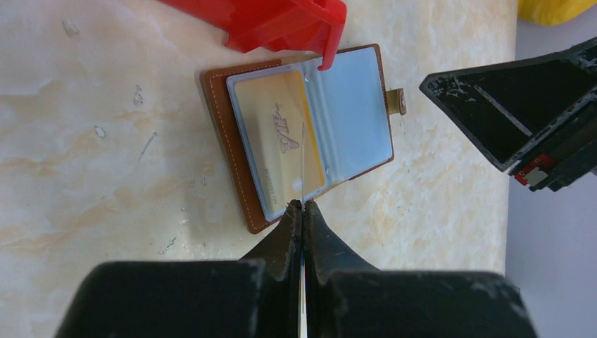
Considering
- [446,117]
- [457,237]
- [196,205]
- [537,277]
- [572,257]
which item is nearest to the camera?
[196,205]

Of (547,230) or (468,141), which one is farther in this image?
(547,230)

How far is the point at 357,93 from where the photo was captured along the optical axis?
0.241m

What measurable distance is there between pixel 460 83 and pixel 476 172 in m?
0.302

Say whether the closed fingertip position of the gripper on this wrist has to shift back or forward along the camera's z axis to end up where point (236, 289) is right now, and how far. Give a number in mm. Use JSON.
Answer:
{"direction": "back", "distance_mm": 117}

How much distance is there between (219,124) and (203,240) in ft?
0.227

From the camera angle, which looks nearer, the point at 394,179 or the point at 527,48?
the point at 394,179

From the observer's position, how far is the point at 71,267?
0.141 m

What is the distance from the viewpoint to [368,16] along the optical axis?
0.268 meters

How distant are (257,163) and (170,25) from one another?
3.56 inches

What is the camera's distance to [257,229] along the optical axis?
0.647ft

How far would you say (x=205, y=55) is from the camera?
0.176 meters

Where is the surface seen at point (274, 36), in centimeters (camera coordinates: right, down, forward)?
(-1.5, -6.8, 15.6)

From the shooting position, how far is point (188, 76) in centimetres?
17.1

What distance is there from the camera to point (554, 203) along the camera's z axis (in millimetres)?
559

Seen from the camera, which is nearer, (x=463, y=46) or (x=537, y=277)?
(x=463, y=46)

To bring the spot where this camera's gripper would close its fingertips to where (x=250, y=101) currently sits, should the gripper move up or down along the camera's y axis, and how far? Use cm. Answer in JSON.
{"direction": "up", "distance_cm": 6.1}

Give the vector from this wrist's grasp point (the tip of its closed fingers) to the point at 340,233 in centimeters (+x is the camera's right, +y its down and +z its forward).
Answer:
(3.1, 3.6, 11.0)

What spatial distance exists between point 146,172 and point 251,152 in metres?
0.059

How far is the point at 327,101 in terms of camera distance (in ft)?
0.745

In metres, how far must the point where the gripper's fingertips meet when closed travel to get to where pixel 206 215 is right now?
0.067

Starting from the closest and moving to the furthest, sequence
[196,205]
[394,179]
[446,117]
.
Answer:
[196,205], [394,179], [446,117]

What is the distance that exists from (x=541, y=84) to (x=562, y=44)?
1.758 feet

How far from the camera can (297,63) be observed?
208mm

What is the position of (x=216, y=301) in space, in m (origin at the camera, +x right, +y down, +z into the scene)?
(-0.009, 0.013, 0.031)

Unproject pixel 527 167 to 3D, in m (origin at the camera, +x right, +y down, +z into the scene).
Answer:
(0.121, -0.001, 0.162)

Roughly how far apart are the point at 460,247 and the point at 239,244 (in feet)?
1.151
